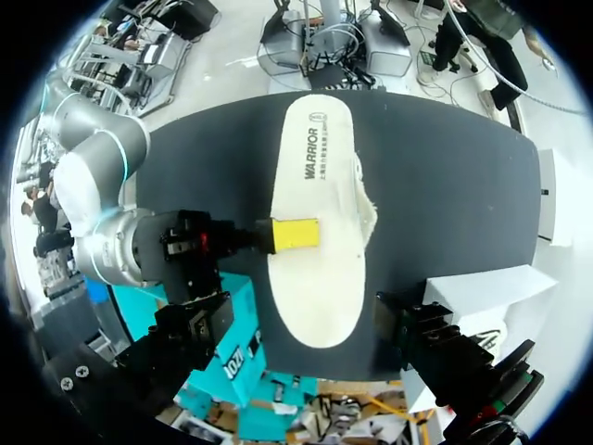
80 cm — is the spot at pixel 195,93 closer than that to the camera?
no

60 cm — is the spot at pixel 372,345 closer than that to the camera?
yes

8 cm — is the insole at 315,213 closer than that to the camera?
no

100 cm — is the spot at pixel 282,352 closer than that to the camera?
yes

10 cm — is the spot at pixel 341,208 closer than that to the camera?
no

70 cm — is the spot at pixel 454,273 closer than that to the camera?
yes

